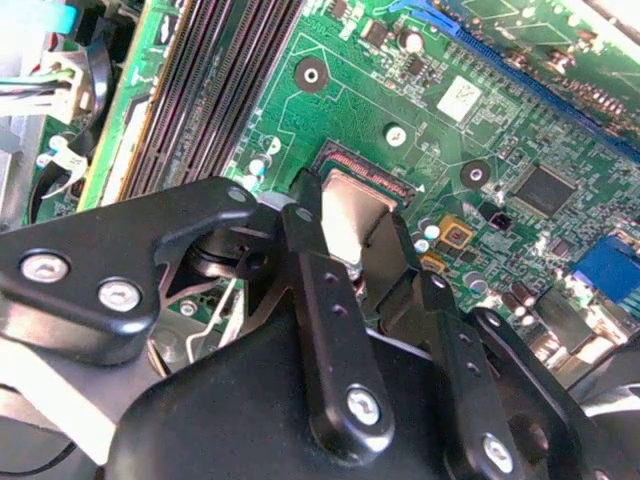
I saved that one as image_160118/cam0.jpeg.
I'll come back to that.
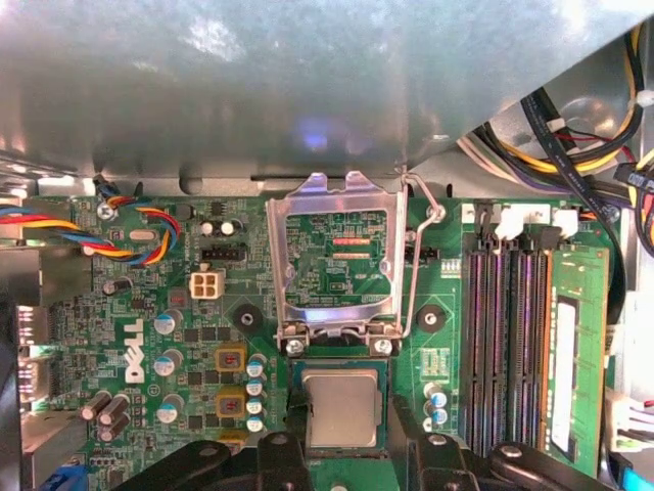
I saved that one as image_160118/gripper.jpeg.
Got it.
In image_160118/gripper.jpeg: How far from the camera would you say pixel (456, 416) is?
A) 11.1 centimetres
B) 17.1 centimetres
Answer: B
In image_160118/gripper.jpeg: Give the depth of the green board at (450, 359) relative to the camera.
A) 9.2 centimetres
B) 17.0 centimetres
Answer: B
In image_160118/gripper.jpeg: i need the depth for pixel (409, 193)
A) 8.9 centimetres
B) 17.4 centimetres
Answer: B
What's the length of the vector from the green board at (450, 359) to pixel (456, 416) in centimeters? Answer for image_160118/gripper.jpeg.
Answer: 2.5 centimetres.
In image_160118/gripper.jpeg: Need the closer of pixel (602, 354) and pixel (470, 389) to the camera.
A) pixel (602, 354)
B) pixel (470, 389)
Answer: A
